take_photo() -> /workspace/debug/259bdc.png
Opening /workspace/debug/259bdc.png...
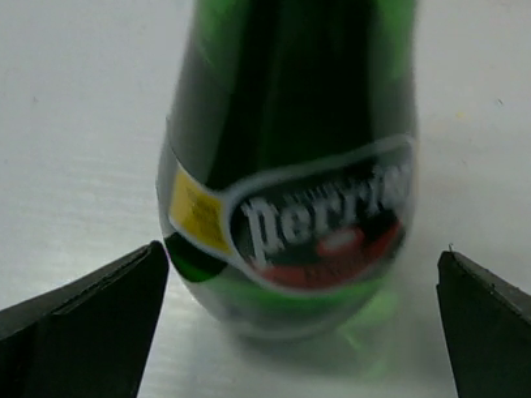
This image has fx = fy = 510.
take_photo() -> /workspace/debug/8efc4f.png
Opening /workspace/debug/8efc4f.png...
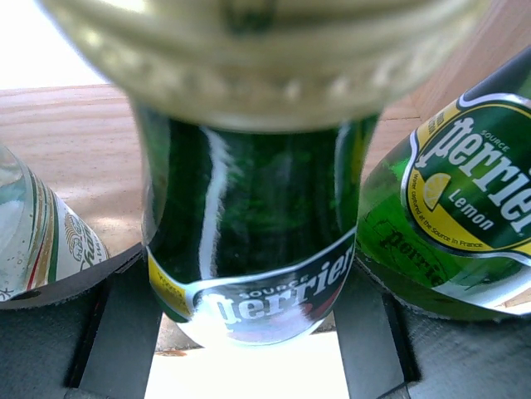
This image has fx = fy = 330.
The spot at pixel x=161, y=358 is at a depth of 6.7 cm.
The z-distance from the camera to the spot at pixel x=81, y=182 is 21.5 cm.
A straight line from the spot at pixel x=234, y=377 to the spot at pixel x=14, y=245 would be 11.5 cm long.
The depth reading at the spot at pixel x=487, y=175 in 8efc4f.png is 8.1 cm.
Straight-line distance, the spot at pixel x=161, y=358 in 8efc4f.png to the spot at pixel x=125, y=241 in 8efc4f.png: 14.3 cm.
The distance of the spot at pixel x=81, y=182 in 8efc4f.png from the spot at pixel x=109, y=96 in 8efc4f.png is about 8.1 cm.
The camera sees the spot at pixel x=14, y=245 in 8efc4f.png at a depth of 9.4 cm.
